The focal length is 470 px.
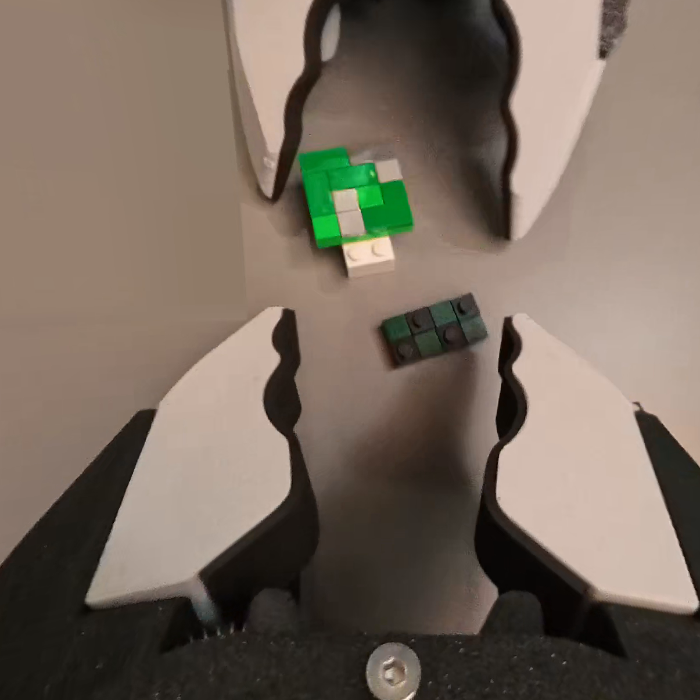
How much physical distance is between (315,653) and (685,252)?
0.182 meters

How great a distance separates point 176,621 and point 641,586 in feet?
0.196

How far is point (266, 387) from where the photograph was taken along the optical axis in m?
0.097

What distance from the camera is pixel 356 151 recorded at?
0.575 feet

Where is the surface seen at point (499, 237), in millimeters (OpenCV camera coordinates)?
(56, -41, 166)

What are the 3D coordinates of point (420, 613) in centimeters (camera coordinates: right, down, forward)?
(2.2, 7.9, 14.0)

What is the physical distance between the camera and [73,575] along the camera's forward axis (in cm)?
6.6

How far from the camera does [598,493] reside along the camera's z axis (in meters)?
0.070

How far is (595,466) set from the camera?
0.075m

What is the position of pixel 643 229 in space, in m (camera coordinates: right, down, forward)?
(0.110, -0.045, 0.164)

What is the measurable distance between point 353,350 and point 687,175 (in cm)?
14.6

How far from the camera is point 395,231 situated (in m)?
0.153

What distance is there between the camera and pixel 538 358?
0.101 metres

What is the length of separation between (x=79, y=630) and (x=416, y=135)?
6.83 inches

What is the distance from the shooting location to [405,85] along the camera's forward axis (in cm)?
18.1

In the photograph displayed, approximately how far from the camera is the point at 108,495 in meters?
0.077
